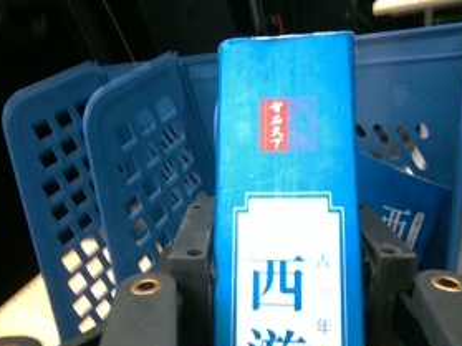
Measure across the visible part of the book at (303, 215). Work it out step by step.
Real size ≈ 3.1 cm
Opposite edges: (215, 217), (356, 214)
Size in the image = √((356 − 215)² + (217 − 214)²) = 141 px
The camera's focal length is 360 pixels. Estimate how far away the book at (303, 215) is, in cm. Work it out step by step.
Depth = focal length × real size / size in the image = 360 × 3.1 / 141 = 7.9 cm
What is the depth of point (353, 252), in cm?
7.6
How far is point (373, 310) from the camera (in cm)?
7.7
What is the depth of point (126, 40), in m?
1.261
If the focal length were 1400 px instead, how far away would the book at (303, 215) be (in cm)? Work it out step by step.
Depth = focal length × real size / size in the image = 1400 × 3.1 / 141 = 30.8 cm
